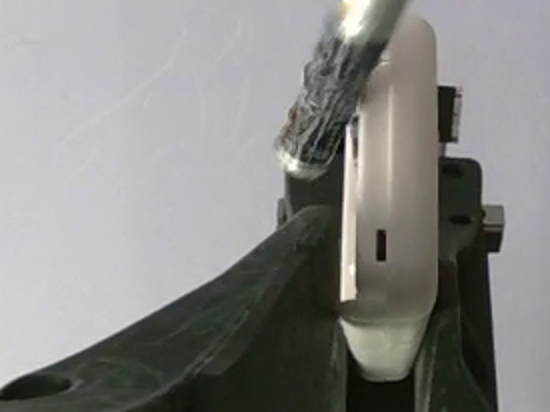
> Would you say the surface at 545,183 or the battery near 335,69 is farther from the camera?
The surface at 545,183
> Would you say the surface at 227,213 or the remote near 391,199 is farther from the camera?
The surface at 227,213
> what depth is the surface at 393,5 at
14.2 centimetres
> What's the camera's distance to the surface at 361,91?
14.4 centimetres
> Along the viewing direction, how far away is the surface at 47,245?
72.0 centimetres
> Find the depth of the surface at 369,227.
14.0 centimetres
